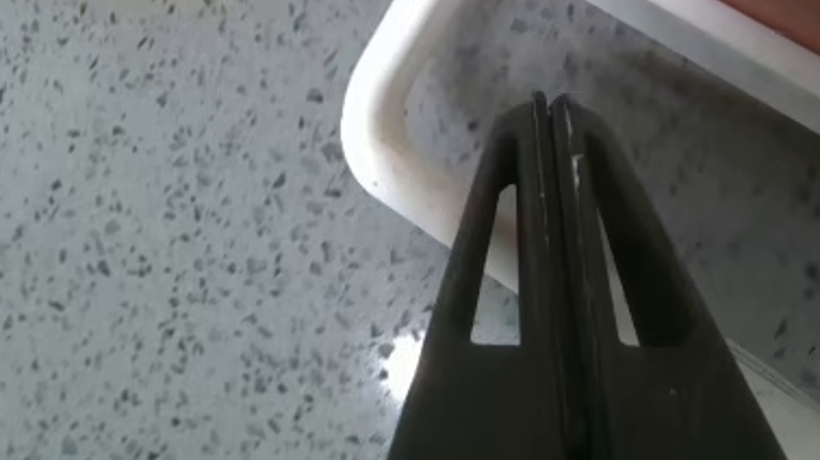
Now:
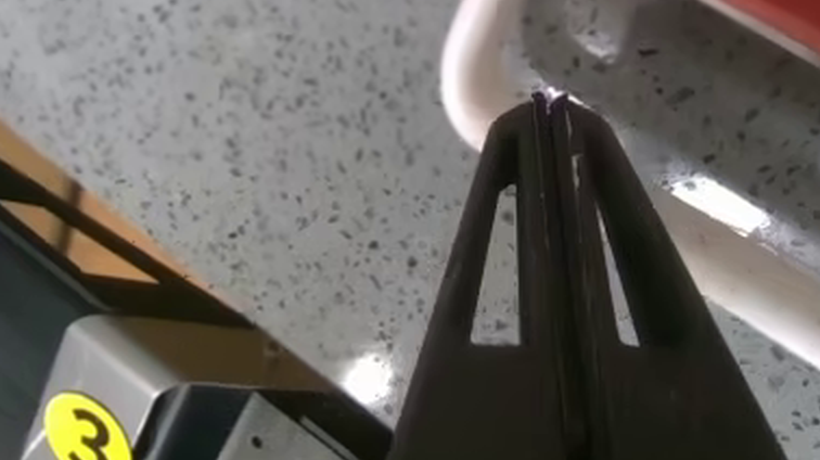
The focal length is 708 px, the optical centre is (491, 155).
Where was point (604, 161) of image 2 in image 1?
on the gripper
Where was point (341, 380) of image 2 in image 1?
out of view
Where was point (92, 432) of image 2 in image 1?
out of view
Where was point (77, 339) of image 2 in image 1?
out of view
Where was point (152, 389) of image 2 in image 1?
out of view
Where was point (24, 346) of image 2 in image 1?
out of view
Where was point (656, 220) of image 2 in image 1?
on the gripper
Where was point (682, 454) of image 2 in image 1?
on the gripper
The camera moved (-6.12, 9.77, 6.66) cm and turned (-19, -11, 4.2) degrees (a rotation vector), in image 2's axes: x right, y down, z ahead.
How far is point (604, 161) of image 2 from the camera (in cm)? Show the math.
In image 1: it moves with the camera, so can't triangulate
Depth: about 10.8 cm
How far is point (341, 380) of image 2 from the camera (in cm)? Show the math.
In image 1: out of view, so can't triangulate
Depth: about 21.8 cm
